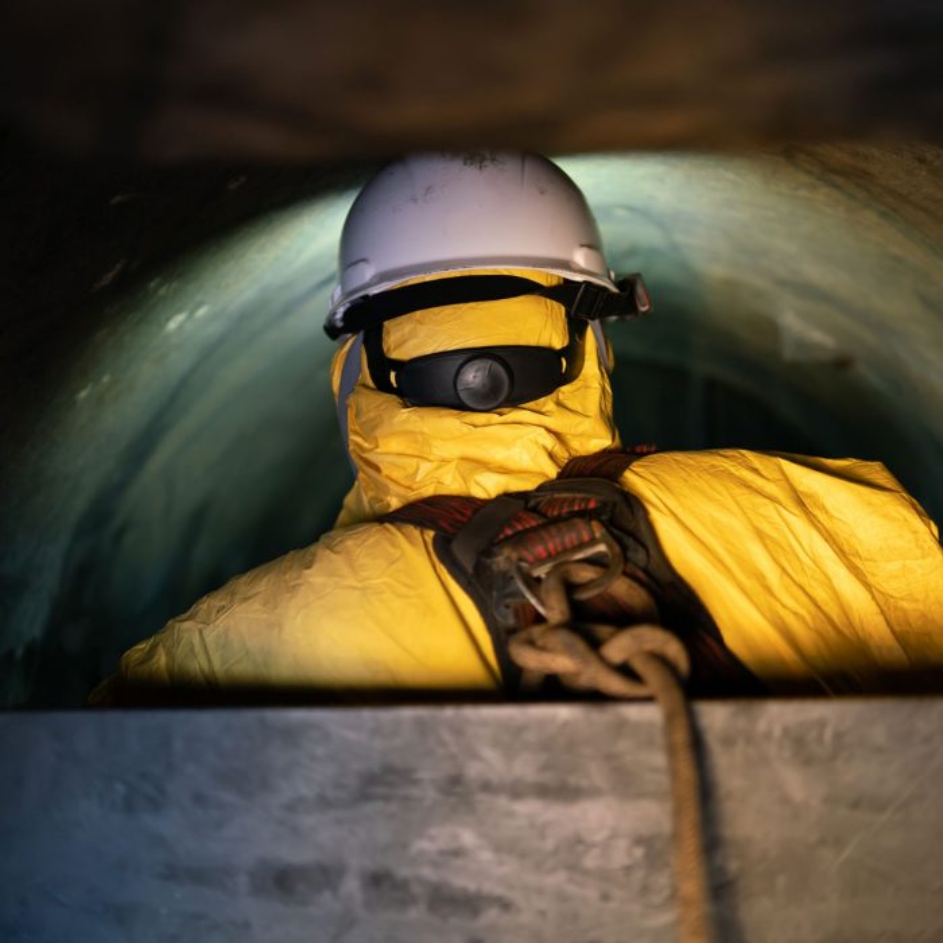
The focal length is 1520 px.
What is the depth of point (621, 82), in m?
0.822
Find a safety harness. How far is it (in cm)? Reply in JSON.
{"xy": [581, 538], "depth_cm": 105.4}
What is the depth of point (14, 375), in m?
1.378
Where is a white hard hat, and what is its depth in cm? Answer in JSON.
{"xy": [466, 222], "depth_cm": 136.5}
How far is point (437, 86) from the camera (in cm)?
81.6
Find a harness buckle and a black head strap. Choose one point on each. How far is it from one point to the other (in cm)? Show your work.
Harness buckle: at (571, 555), depth ≈ 102.7 cm
Black head strap: at (492, 291), depth ≈ 131.4 cm
Offset across the image ≈ 21.8 cm
Depth offset = 131.4 - 102.7 = 28.7 cm
Distance = √(offset across the image² + depth offset²) = √(21.8² + 28.7²) = 36.0 cm
